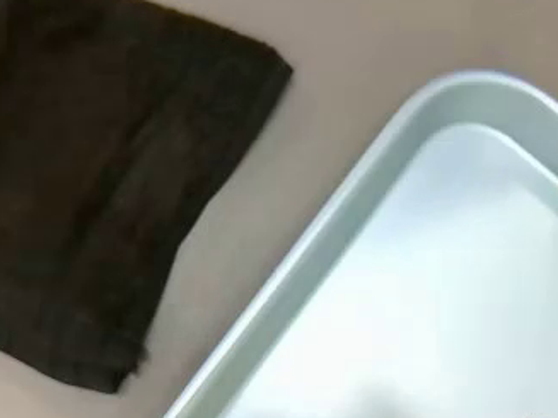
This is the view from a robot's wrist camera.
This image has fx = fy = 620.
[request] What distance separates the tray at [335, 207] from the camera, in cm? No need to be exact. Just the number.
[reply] 23
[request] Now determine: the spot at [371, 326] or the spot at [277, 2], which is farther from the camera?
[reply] spot at [277, 2]
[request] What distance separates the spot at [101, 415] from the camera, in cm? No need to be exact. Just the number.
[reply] 23
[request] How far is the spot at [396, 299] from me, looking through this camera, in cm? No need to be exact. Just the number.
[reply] 25
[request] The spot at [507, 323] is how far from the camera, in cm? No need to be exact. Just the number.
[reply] 25
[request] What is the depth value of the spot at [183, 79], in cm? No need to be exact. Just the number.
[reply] 26
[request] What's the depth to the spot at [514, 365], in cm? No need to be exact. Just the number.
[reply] 25
